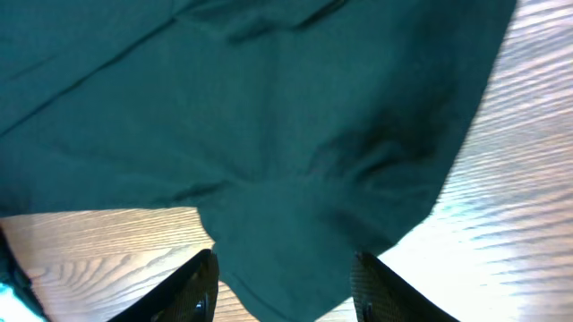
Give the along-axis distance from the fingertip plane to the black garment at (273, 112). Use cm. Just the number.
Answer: 14.7
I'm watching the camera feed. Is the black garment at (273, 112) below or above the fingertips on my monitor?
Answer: above
